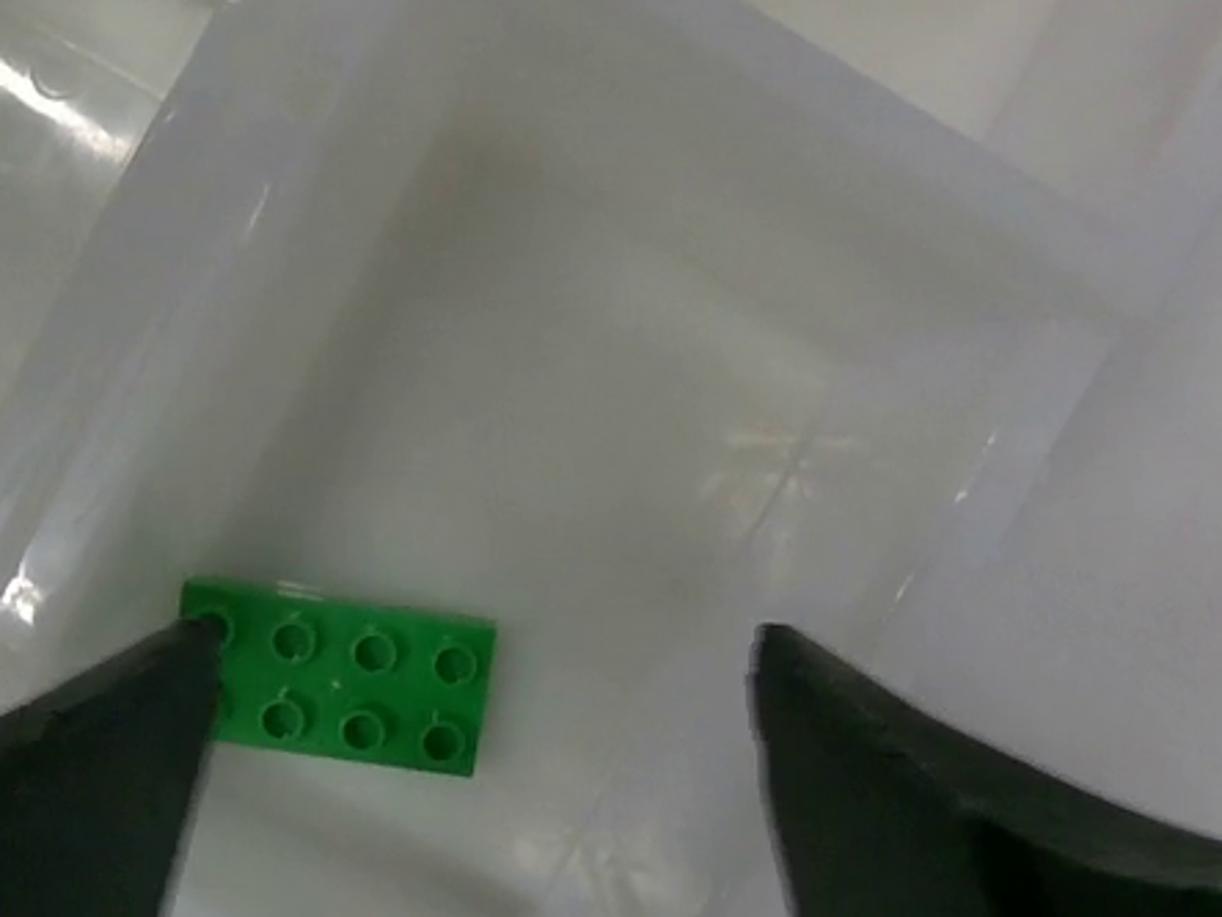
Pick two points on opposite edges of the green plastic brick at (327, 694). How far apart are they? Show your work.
Actual span ≈ 3.1 cm
Endpoints: (318, 756), (341, 604)
Span in the image = √((341 - 318)² + (756 - 604)²) = 154 px
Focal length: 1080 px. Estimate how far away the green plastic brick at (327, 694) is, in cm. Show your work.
Depth = focal length × actual span / span in the image = 1080 × 3.1 / 154 = 21.7 cm
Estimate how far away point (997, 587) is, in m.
0.232
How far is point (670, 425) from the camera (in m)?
0.227
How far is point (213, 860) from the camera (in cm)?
20.1
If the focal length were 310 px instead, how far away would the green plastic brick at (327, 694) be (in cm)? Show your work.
Depth = focal length × actual span / span in the image = 310 × 3.1 / 154 = 6.2 cm
